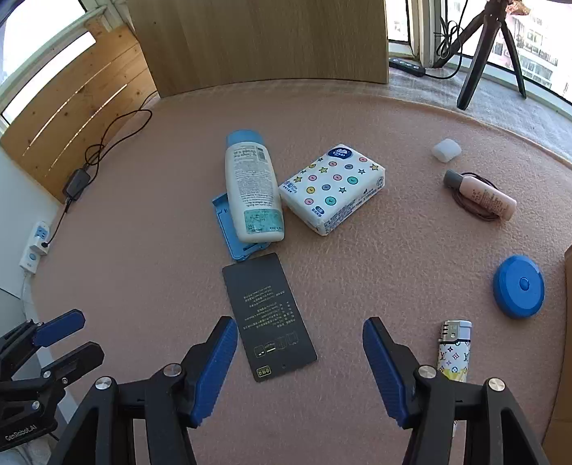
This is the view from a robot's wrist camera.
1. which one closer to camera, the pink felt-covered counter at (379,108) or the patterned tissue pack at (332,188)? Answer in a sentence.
The patterned tissue pack is nearer.
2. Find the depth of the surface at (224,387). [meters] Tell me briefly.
Approximately 0.16 m.
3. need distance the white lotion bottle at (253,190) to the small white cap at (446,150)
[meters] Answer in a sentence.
It comes to 0.19 m.
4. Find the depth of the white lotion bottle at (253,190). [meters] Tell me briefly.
0.21 m from the camera.
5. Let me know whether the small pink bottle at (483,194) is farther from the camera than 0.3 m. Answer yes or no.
no
